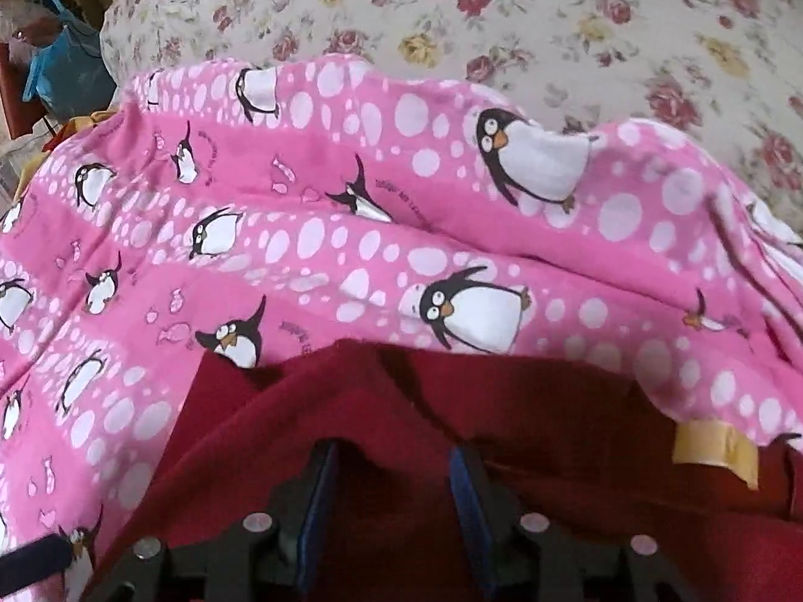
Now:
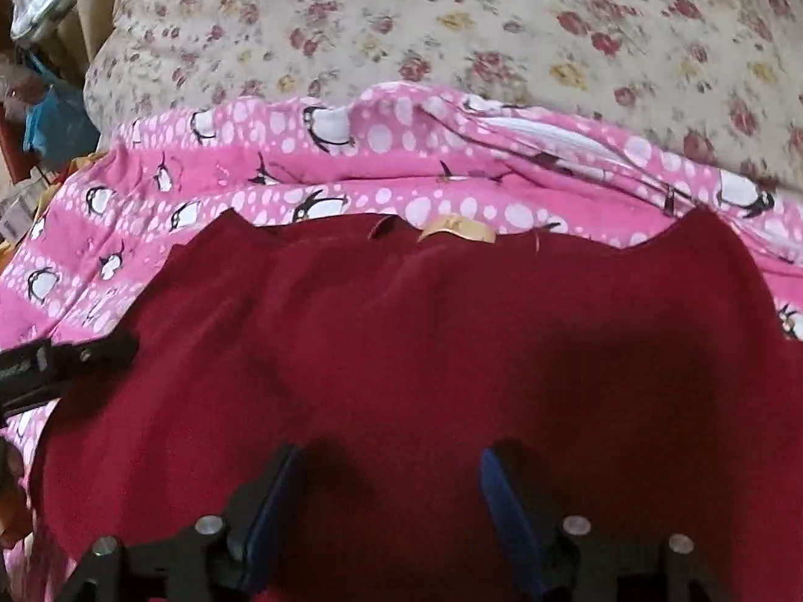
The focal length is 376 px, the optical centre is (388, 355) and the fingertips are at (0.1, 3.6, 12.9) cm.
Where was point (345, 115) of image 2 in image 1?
[581, 157]
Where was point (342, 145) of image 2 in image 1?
[547, 204]
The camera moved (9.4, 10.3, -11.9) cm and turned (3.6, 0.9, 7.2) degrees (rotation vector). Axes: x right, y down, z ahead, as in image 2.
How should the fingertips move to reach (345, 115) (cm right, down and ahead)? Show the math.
In image 1: (581, 157)
Lens distortion: too large to triangulate
Estimated depth ≈ 23.9 cm
Right of the camera ≈ -3.2 cm
Down from the camera ≈ -17.9 cm
Offset = (right, down, depth) − fingertips = (-3.2, -17.9, 23.9) − (0.1, 3.6, 12.9) = (-3.3, -21.5, 11.0) cm
Between the fingers? no
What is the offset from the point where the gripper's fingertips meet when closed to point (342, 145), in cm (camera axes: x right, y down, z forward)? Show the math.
In image 1: (547, 204)
Lens distortion: too large to triangulate
Estimated depth ≈ 26.3 cm
Right of the camera ≈ -3.7 cm
Down from the camera ≈ -16.6 cm
Offset = (right, down, depth) − fingertips = (-3.7, -16.6, 26.3) − (0.1, 3.6, 12.9) = (-3.8, -20.2, 13.4) cm
Between the fingers? no
